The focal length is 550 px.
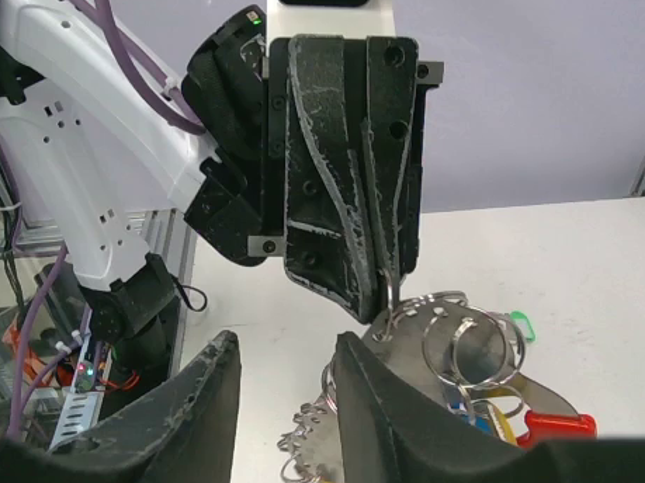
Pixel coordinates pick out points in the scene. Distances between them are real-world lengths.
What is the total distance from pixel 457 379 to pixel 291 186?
0.359ft

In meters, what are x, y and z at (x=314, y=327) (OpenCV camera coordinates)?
(-0.011, 0.106, 0.665)

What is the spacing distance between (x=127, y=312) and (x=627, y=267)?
63.5cm

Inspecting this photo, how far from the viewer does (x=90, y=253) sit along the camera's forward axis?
0.504 metres

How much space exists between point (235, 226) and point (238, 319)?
341mm

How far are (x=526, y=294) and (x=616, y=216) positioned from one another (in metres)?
0.238

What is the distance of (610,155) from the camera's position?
887 millimetres

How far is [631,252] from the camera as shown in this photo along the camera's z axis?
765 mm

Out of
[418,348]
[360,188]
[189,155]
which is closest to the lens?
[418,348]

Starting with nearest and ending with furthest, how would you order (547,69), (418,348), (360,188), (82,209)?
(418,348), (360,188), (82,209), (547,69)

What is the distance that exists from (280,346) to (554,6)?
21.99 inches

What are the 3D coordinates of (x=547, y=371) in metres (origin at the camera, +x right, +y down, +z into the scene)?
(0.248, 0.144, 0.608)

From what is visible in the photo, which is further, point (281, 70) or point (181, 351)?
point (181, 351)

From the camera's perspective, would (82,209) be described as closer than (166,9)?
Yes

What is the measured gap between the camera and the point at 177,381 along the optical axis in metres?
0.102

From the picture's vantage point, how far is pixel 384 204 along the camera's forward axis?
197 millimetres

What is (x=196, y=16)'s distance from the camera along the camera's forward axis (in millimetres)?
697

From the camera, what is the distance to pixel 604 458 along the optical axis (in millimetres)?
34

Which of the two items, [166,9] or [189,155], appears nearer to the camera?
[189,155]

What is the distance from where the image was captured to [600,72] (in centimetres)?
79.9

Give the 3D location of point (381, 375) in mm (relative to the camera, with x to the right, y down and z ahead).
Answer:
(12, 27, 108)

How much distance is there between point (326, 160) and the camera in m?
0.204

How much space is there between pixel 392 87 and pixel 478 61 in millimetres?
609
